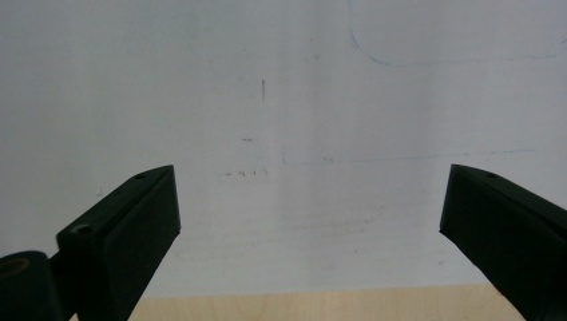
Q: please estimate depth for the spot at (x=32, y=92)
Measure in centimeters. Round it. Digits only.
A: 21
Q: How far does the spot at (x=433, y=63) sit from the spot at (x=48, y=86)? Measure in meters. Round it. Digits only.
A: 0.28
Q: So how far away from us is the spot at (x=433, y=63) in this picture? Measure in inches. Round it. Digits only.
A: 8
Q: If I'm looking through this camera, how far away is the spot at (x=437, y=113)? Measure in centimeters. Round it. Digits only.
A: 22
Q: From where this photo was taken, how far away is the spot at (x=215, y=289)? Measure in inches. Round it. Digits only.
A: 10
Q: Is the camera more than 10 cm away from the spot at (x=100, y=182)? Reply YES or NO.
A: YES.
